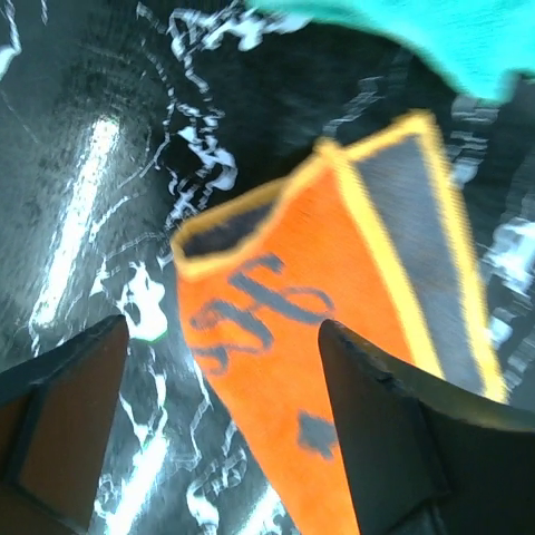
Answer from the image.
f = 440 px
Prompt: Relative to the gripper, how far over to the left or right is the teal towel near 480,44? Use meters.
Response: Right: 0.101 meters.

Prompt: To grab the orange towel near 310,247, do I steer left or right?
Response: Right.

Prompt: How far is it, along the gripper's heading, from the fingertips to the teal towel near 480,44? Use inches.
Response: 3.8 inches.

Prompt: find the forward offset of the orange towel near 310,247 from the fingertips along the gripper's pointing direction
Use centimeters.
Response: 5.8 centimeters.

